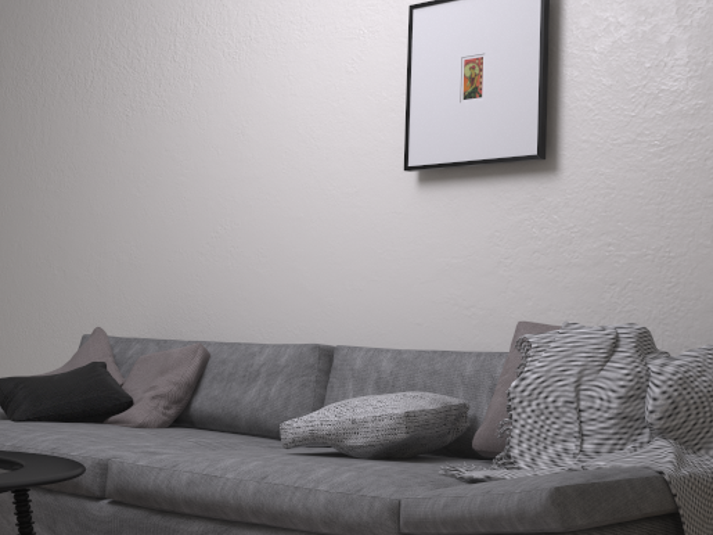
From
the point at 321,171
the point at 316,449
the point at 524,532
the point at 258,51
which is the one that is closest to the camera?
the point at 524,532

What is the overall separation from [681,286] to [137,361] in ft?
6.88

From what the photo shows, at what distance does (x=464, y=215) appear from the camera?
4.07 metres

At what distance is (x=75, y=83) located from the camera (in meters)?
5.77

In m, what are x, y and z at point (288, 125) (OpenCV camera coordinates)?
(-0.26, -0.54, 4.72)

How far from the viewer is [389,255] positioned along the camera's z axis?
14.1 ft

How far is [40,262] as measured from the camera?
19.3ft

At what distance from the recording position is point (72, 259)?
224 inches

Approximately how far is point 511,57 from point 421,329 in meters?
0.96

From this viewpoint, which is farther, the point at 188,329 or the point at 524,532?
the point at 188,329

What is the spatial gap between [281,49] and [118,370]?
1.37m

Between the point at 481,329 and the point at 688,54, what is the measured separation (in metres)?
1.10

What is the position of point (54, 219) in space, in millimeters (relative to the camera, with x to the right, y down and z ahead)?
(-1405, -224, 5821)

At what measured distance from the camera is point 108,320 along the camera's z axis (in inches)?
215

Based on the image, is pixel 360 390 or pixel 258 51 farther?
pixel 258 51

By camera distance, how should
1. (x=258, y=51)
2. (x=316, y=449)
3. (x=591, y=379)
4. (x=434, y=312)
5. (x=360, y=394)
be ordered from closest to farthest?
1. (x=591, y=379)
2. (x=316, y=449)
3. (x=360, y=394)
4. (x=434, y=312)
5. (x=258, y=51)

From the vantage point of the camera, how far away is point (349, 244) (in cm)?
444

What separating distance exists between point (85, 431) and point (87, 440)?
18 cm

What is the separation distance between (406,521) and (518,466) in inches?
20.5

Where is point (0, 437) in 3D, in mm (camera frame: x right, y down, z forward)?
(-1099, 524, 3884)

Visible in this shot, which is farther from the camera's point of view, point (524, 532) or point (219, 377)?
point (219, 377)

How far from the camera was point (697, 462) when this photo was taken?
2823mm

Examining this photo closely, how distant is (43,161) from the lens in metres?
5.92
